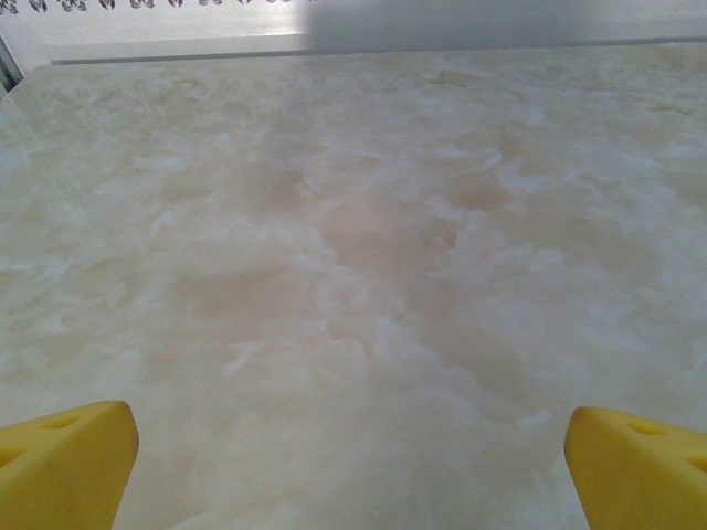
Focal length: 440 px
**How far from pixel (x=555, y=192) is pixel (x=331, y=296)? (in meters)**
Looks like 0.146 meters.

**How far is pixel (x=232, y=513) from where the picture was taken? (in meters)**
It's 0.143 meters away.

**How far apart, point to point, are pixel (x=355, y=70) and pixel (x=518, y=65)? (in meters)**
Somewhere around 0.137 meters.

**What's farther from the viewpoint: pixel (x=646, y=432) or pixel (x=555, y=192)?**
Pixel (x=555, y=192).

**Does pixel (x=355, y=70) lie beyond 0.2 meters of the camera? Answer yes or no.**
Yes.

